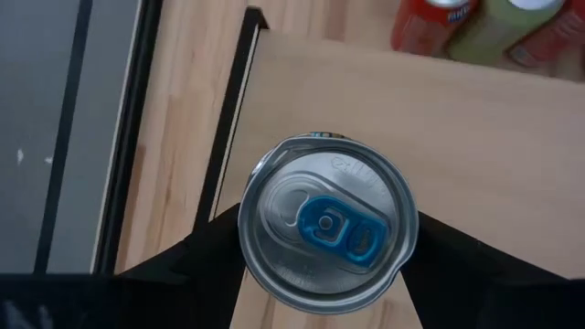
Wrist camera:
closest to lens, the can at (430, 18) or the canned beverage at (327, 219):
the canned beverage
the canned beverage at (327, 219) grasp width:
0.049 m
